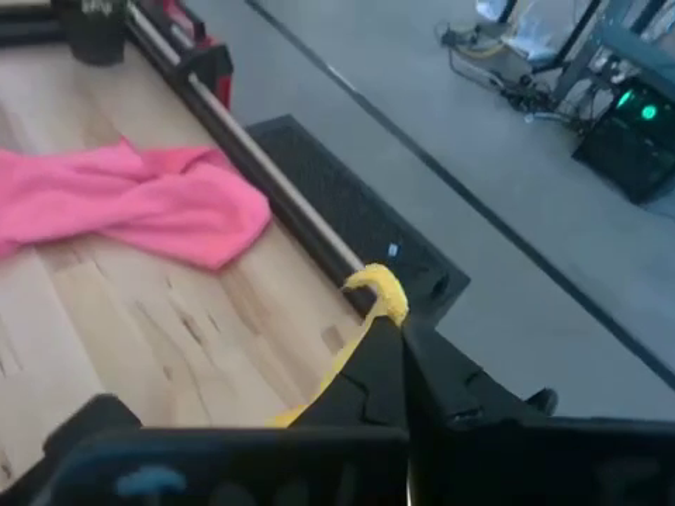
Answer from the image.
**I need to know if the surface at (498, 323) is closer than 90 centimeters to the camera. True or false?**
False.

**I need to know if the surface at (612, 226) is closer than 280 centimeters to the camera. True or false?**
True.

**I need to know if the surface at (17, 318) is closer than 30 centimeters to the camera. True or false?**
False.

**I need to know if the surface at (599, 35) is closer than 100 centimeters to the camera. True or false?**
False.

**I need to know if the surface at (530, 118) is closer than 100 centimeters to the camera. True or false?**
False.

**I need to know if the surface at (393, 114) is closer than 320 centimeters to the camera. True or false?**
True.

